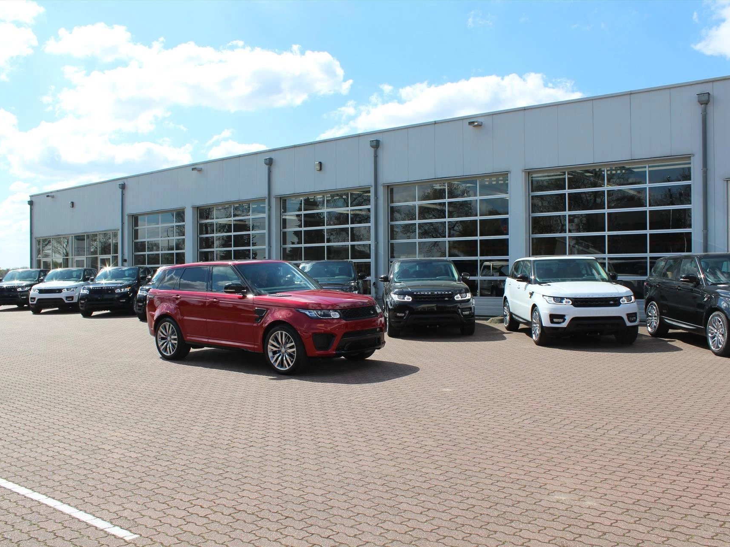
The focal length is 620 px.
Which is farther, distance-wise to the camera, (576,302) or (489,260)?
(489,260)

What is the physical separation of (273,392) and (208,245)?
72.1 feet

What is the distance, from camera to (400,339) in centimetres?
1337

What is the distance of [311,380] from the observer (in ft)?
28.4

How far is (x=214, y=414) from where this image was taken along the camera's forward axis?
6672 millimetres

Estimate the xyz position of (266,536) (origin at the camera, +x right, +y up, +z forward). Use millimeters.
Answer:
(-574, -1538, 3592)

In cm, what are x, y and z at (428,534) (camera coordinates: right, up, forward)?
(37, -151, 358)

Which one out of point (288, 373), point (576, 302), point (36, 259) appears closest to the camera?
point (288, 373)

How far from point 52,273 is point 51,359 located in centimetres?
1635

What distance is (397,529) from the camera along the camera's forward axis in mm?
3652

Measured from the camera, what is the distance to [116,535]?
3.64 m

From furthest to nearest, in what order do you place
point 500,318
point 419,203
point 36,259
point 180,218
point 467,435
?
point 36,259 → point 180,218 → point 419,203 → point 500,318 → point 467,435

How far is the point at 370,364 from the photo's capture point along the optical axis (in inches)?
390

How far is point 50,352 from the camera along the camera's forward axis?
1195 cm

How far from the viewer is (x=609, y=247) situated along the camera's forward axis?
17.8 metres

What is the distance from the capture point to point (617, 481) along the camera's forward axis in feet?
14.6

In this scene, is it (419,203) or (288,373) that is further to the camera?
(419,203)

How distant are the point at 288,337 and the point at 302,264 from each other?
8653 millimetres

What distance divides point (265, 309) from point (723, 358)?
7.54 m

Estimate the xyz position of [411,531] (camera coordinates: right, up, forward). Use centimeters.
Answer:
(27, -151, 363)

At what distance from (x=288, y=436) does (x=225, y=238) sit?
2296 cm

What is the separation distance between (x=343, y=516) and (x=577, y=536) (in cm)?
139

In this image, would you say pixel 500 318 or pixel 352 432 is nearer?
pixel 352 432
